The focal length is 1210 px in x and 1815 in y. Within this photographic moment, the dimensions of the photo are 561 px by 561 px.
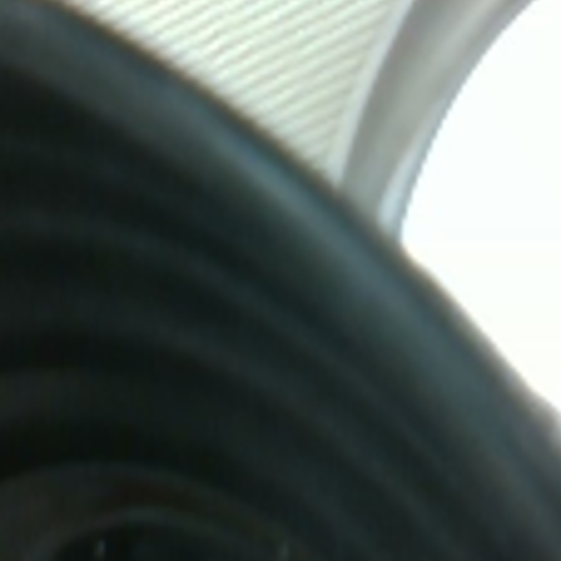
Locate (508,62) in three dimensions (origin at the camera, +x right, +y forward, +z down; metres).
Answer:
(0.051, 0.269, -0.032)

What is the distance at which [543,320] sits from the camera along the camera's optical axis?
0.265 metres

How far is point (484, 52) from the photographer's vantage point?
26.9 centimetres

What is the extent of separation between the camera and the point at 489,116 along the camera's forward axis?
269 mm

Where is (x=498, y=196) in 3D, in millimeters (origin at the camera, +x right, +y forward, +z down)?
(48, 267, -12)

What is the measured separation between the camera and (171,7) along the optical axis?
0.282m

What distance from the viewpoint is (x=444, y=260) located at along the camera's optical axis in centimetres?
26.8

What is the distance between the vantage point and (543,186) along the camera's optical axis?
26.6 cm

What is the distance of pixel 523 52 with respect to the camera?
26.9cm

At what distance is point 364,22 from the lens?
0.275 m

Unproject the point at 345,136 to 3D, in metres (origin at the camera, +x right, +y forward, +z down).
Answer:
(0.014, 0.267, -0.021)

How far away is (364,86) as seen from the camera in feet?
0.870
